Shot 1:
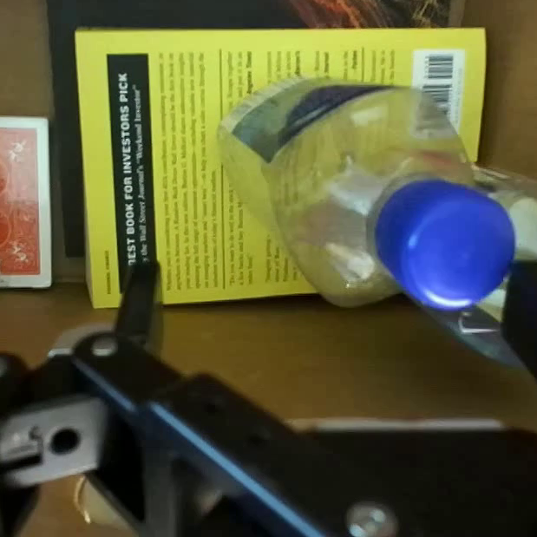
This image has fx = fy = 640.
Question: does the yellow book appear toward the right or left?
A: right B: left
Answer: B

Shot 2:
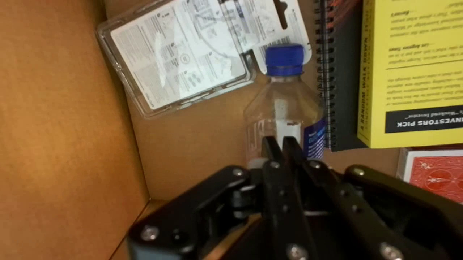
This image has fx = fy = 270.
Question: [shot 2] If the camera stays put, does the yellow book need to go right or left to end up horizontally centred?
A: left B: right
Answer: A

